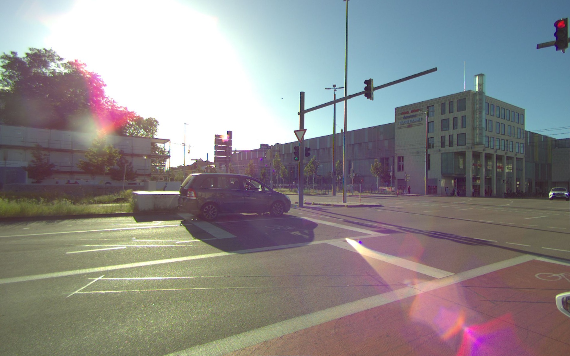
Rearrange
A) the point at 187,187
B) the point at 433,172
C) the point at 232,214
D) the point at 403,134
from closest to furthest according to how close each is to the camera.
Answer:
the point at 187,187 → the point at 232,214 → the point at 433,172 → the point at 403,134

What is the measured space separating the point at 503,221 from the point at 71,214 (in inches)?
615

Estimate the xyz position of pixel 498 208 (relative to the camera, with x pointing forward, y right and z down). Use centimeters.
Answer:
(1726, 1245, 161)

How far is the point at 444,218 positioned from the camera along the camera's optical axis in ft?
38.0

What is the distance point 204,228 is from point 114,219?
11.3ft

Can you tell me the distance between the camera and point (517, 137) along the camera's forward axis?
72923 millimetres

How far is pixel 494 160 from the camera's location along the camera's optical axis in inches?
2895

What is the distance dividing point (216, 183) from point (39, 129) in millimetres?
41959

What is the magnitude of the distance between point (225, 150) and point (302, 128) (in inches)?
720

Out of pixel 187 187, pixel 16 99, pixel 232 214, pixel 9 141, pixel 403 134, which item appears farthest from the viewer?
pixel 403 134

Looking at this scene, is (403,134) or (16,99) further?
(403,134)

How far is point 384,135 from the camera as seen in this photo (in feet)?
250

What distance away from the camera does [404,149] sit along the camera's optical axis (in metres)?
71.6

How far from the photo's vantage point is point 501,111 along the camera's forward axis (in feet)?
224

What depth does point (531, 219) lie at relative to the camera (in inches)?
469

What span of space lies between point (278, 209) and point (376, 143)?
231ft

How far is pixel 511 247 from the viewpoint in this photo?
22.1ft

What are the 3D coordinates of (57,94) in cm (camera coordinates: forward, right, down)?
(4419, -3474, -1241)

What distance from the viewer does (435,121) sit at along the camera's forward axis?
65528 mm

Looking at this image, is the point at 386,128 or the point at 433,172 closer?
the point at 433,172

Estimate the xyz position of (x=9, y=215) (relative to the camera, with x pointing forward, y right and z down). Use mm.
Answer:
(9381, -8926, 1101)

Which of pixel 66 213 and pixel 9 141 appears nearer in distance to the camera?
pixel 66 213

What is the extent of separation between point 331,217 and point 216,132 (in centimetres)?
2428
